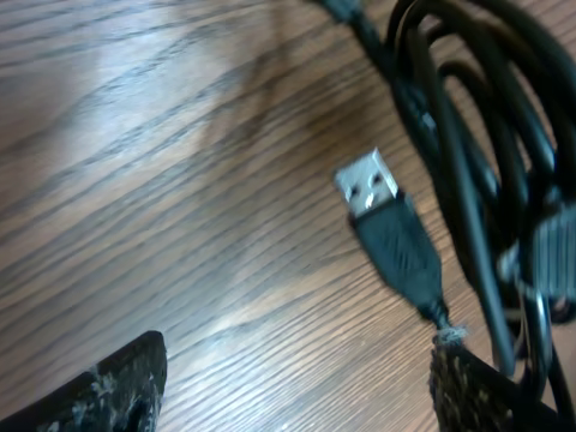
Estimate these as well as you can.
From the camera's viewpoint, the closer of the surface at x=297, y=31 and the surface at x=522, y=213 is the surface at x=522, y=213.
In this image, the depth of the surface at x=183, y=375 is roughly 180 millimetres.
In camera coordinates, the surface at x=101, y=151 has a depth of 144 millimetres.
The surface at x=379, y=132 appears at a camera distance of 203 millimetres.
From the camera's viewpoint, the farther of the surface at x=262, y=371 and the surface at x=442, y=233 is the surface at x=442, y=233.
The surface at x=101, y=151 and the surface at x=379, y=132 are 132 millimetres apart.
